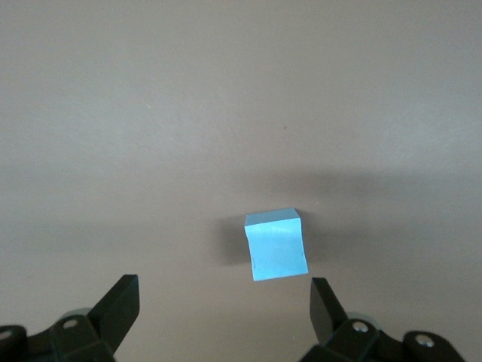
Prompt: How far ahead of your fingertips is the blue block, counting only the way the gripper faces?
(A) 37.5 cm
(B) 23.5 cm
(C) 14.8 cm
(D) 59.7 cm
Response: C

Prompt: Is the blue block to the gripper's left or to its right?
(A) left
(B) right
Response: B

